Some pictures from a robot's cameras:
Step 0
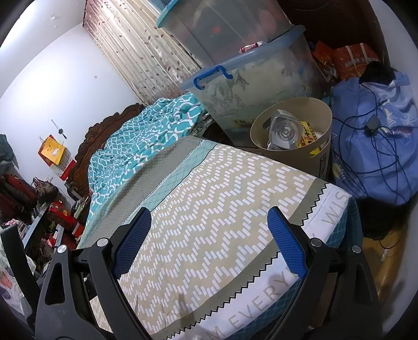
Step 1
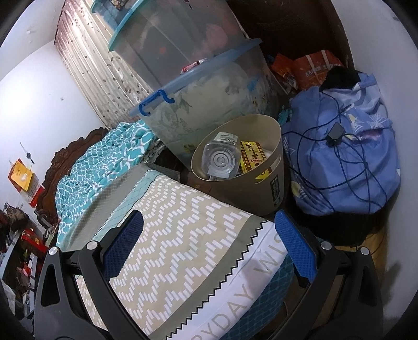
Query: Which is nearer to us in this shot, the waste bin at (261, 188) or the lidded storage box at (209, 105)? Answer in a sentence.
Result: That would be the waste bin.
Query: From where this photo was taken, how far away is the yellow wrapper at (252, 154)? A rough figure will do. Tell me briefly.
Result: 356 millimeters, roughly.
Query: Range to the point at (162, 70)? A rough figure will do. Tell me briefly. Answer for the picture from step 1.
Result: Roughly 448 millimeters from the viewpoint.
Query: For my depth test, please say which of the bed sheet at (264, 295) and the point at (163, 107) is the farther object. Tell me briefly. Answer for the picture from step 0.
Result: The point at (163, 107), by depth.
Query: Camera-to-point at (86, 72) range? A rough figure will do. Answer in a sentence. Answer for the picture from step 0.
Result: The point at (86, 72) sits about 1651 millimeters away.
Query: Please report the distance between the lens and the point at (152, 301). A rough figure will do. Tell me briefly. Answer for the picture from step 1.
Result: 143 millimeters, roughly.
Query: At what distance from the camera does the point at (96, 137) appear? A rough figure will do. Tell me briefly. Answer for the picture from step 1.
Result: Depth: 2005 millimeters.
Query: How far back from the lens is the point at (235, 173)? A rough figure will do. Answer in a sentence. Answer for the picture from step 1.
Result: The depth is 262 millimeters.
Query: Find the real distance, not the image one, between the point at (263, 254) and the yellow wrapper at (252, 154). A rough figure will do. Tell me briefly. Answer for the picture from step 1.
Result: Roughly 252 millimeters in a straight line.
